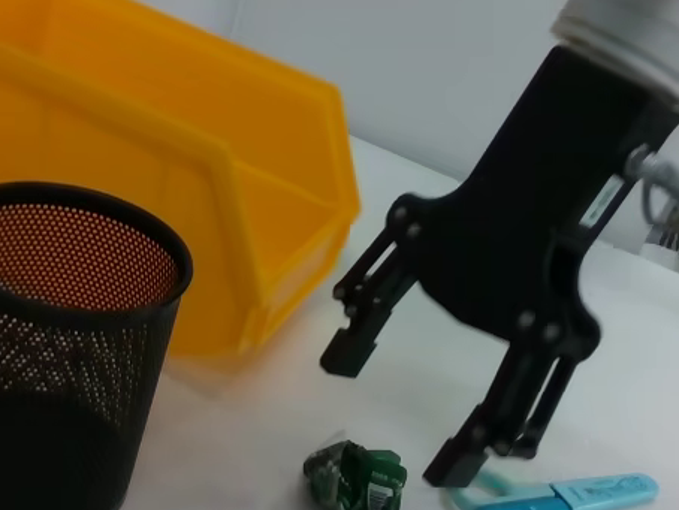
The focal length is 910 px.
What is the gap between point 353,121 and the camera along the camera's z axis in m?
0.83

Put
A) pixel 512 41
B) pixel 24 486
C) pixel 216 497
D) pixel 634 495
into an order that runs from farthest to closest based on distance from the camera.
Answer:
1. pixel 512 41
2. pixel 634 495
3. pixel 216 497
4. pixel 24 486

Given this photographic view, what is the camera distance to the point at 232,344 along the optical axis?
408 millimetres

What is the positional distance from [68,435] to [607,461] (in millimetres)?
299

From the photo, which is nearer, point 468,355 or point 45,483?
point 45,483

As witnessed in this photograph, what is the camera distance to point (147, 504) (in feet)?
1.14

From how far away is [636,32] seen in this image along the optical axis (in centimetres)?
28.3

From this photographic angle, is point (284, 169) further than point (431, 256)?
Yes

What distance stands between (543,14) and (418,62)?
0.11 m

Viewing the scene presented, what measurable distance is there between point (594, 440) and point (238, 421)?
201mm

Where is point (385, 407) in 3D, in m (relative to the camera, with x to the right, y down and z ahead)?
(0.023, 0.077, 0.459)

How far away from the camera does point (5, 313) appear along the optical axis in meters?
0.27

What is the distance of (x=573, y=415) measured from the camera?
511 mm

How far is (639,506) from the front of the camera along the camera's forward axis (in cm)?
45.6

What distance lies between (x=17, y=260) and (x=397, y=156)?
1.677 feet

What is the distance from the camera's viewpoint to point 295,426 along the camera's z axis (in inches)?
16.61

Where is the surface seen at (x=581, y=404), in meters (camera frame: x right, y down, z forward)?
(0.136, 0.085, 0.524)

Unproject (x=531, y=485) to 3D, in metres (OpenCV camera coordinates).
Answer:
(0.090, 0.109, 0.433)

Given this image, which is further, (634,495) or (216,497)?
(634,495)

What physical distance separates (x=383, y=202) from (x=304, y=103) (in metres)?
0.22

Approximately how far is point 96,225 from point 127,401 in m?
0.07

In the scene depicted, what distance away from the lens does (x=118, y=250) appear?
338 mm

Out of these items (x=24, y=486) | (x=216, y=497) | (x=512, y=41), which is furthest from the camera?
(x=512, y=41)
